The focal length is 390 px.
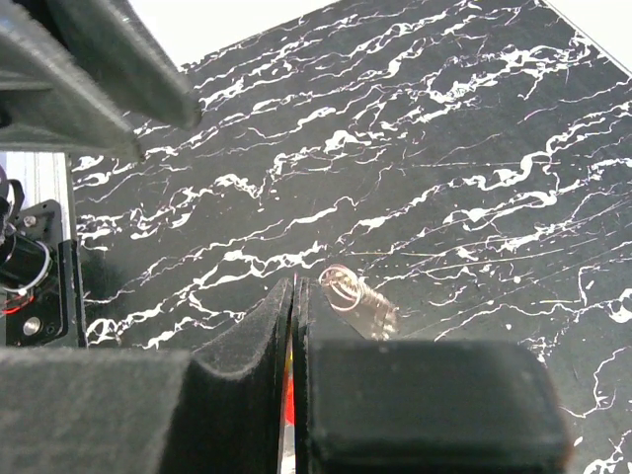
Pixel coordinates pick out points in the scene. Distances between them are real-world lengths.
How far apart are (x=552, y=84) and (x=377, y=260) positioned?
0.316 meters

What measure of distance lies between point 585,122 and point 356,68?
0.949 ft

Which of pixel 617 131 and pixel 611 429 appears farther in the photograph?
pixel 617 131

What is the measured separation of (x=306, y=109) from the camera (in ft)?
1.704

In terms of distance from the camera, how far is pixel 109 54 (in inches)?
5.82

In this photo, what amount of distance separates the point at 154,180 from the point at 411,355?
1.747 ft

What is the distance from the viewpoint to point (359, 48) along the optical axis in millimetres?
552

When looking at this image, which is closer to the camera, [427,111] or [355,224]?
[355,224]

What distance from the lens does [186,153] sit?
1.709 feet

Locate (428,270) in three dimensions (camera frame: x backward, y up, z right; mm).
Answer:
(-398, -30, 114)

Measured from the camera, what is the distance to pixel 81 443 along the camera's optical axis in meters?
0.032

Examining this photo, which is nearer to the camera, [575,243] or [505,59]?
[575,243]

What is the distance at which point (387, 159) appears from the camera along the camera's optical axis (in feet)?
1.522

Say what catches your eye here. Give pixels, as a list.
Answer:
- small metal ring [342, 285]

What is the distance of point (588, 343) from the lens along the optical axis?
345 millimetres

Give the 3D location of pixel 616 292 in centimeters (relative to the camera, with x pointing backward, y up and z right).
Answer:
(-35.9, -4.9, 28.0)

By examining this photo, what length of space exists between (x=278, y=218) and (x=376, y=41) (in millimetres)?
306

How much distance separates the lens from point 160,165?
0.520 m
